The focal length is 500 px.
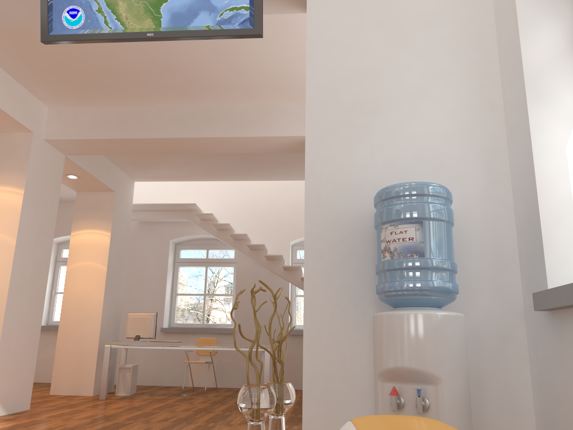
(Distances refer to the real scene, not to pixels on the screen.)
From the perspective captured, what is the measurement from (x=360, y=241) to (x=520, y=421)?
1159mm

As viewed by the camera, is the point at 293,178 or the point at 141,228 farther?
the point at 141,228

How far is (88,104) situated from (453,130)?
14.6 ft

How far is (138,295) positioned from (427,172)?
24.8ft

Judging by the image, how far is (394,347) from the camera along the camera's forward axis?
2129 millimetres

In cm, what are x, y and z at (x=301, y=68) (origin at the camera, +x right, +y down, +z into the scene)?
(15, -145, 490)

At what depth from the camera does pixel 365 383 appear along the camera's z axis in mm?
2490

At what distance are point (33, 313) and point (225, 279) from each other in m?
5.94

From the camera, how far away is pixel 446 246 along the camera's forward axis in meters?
2.25

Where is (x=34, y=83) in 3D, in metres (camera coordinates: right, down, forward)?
(-2.68, -1.40, 5.29)

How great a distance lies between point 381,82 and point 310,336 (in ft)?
4.93

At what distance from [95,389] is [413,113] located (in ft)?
20.4

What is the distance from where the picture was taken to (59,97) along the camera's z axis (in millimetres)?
5581

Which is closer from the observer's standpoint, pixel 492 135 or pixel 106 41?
pixel 492 135

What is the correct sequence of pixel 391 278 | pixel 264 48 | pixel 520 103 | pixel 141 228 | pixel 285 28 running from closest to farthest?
pixel 391 278 < pixel 520 103 < pixel 285 28 < pixel 264 48 < pixel 141 228

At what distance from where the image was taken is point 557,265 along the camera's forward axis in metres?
2.27

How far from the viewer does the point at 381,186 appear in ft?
9.00

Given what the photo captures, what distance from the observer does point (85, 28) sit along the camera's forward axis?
3071 millimetres

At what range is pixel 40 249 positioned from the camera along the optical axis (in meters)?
5.69

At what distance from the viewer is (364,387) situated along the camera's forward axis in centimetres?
249

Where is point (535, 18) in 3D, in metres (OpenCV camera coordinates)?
(1.30, -1.03, 2.59)

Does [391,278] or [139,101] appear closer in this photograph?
[391,278]

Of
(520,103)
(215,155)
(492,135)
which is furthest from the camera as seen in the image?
(215,155)
